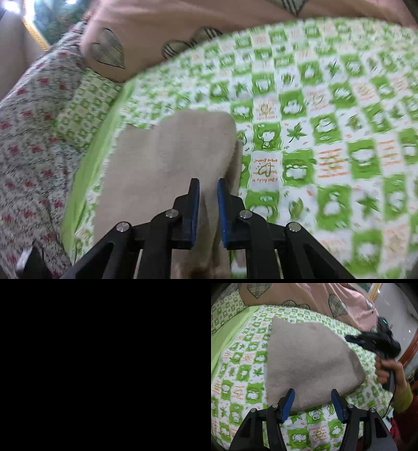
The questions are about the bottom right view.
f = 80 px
Input: Quick one: depth of the beige fleece garment at (309, 360)?
Output: I'd estimate 16.2 centimeters.
Input: How far is the beige fleece garment at (309, 360) to pixel (342, 354)?
Output: About 9.9 centimeters, straight-line.
Input: Checking: how far is the green-and-white patterned bed sheet at (249, 373) from my camera right now?
Output: Roughly 13.7 centimeters.
